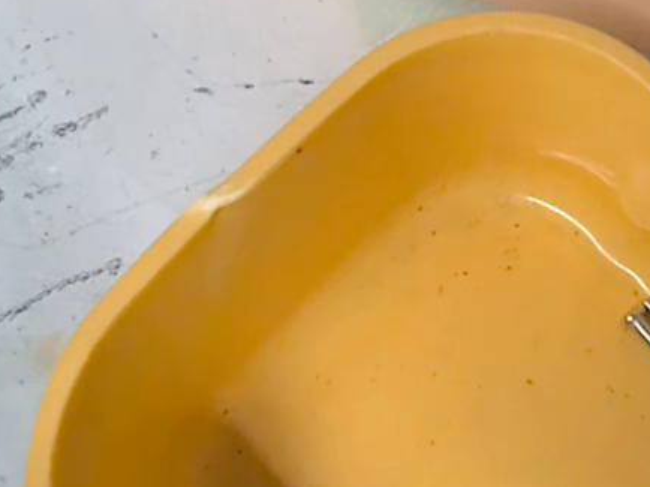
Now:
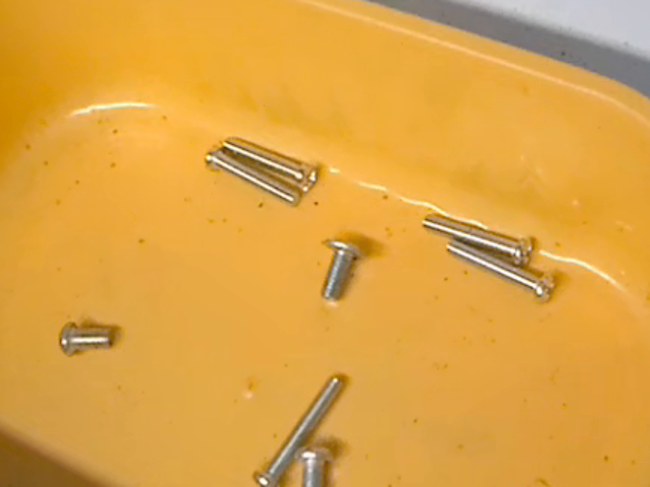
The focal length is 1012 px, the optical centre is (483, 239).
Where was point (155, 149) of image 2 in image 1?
[559, 265]
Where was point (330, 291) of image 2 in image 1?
out of view
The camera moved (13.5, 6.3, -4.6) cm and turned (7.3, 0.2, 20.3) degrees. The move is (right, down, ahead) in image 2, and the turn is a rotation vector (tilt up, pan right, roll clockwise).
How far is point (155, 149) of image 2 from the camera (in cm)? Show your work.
Same point in image 1: (559, 265)
Lens distortion: small
Without the rotation = (559, 265) rotated by (-7.3, -0.2, -20.3) degrees = (583, 365)
Disparity in x = 583 - 155 = 428 px
Pixels from centre = 583 - 483 = 100 px
Depth = (focal length * move right - pixels from centre * move ahead) / disparity = (1012 * 13.5 - 100 * (-4.6)) / 428 = (13662 - (-460)) / 428 = 14122 / 428 = 33.0 cm
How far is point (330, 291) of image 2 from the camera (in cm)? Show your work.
Same point in image 1: out of view, so can't triangulate
Depth by eye ≈ 29.5 cm
